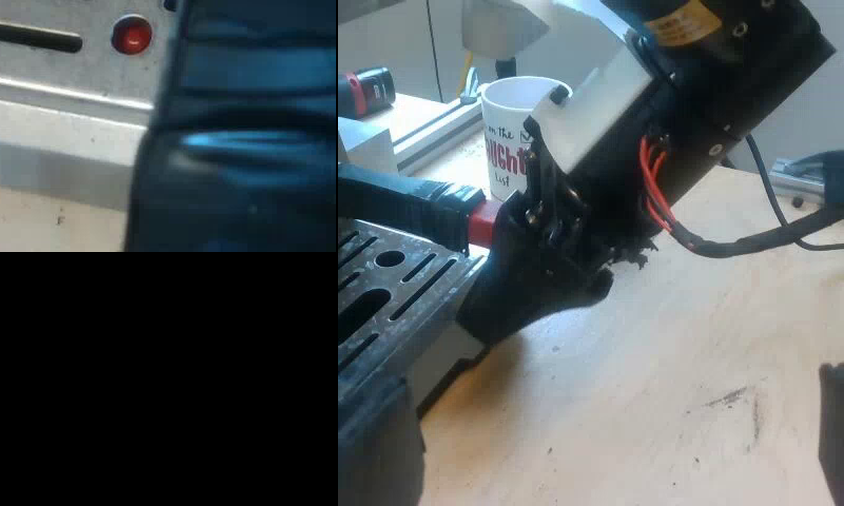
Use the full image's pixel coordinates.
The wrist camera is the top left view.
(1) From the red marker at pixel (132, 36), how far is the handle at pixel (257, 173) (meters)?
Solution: Roughly 0.127 meters.
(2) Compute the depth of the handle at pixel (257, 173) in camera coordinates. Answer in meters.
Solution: Looks like 0.080 meters.
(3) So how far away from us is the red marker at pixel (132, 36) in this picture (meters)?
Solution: The red marker at pixel (132, 36) sits about 0.196 meters away.
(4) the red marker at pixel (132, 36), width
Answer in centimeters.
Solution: 1.0 centimeters or so.
